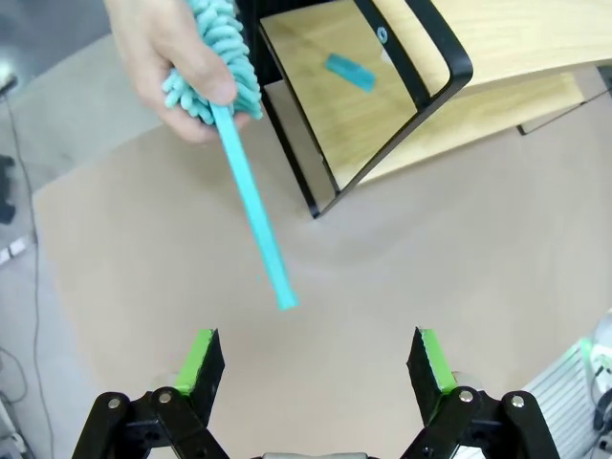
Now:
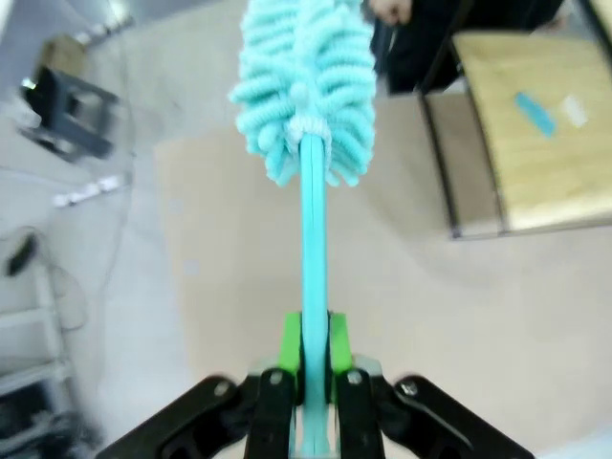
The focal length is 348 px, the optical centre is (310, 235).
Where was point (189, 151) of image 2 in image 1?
[57, 192]
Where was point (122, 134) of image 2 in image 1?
[22, 195]
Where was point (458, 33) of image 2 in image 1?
[263, 18]
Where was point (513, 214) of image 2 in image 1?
[339, 175]
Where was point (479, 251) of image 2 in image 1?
[345, 224]
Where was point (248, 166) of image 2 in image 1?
[108, 194]
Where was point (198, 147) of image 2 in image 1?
[64, 186]
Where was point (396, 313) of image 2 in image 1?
[274, 304]
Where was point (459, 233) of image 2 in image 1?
[318, 211]
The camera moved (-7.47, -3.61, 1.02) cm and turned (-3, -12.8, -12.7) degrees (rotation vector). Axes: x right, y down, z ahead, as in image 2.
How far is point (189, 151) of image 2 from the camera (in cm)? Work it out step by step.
In image 1: (57, 192)
Lens distortion: too large to triangulate
Estimated depth ≈ 46.8 cm
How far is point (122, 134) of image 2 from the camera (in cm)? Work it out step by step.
In image 1: (22, 195)
Lens distortion: too large to triangulate
Estimated depth ≈ 145.2 cm
